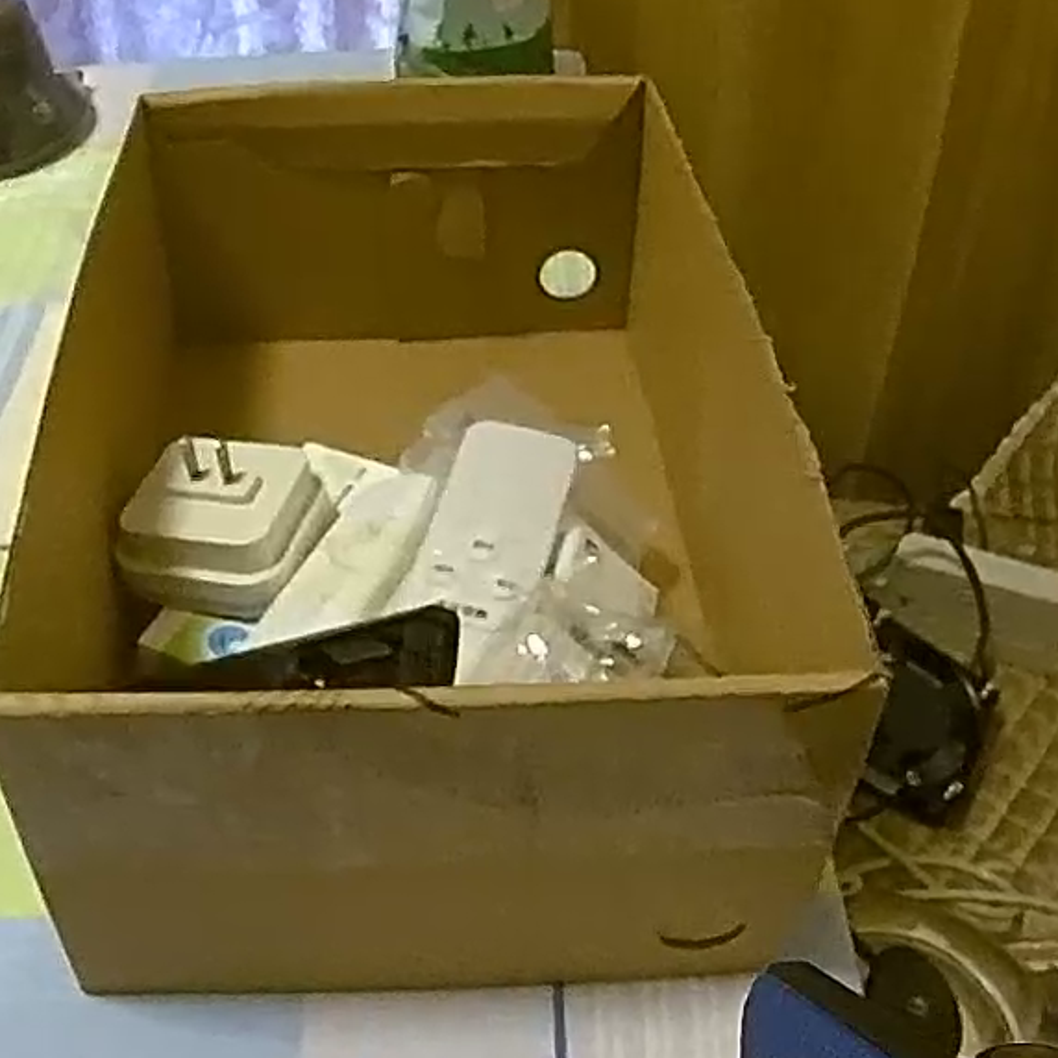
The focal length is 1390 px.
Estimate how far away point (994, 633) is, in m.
0.863
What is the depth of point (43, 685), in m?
0.361
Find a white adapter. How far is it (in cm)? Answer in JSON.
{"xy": [219, 522], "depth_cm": 45.6}
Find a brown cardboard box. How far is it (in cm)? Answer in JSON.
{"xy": [311, 263], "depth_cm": 58.7}
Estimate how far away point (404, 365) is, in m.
0.603
